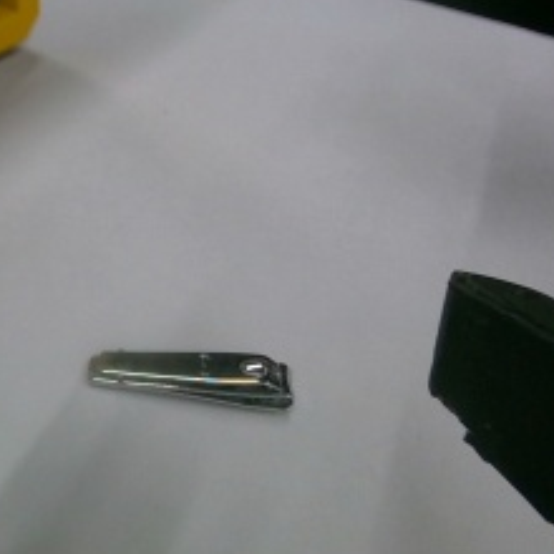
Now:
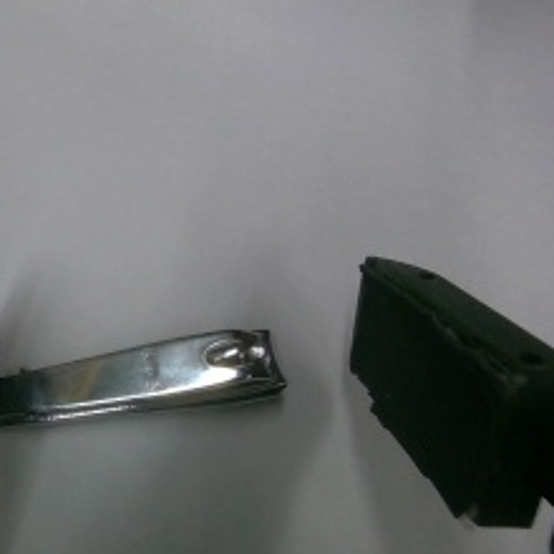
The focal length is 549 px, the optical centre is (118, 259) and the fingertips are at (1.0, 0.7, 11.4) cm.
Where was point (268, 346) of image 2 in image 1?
[284, 374]
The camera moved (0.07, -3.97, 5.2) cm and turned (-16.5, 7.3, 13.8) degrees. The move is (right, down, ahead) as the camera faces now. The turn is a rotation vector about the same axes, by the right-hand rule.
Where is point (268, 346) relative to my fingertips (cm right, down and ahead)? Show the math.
In image 1: (284, 374)
Lens distortion: small
Corrected for the turn = (284, 374) rotated by (16.5, -7.3, -13.8) degrees = (212, 181)
Shift in y = 181 − 346 = -165 px
Pixels from centre = 181 − 259 = -78 px
Depth = (focal length × move down − pixels from centre × move ahead) ÷ shift = (549 × (-3.97) − (-78) × 5.2) ÷ (-165) = (-2179.53 − (-405.6)) ÷ (-165) = -1773.93 ÷ (-165) = 10.8 cm
Right of the camera = (x − centre x) × depth ÷ focal length = (268 − 118) × 10.8 ÷ 549 = 3.0 cm
Down from the camera = (y − centre y) × depth ÷ focal length = (346 − 259) × 10.8 ÷ 549 = 1.7 cm
From the fingertips = (right, down, depth) − fingertips = (3.0, 1.7, 10.8) − (1.0, 0.7, 11.4) = (2.0, 1.0, -0.6) cm
Between the fingers? yes
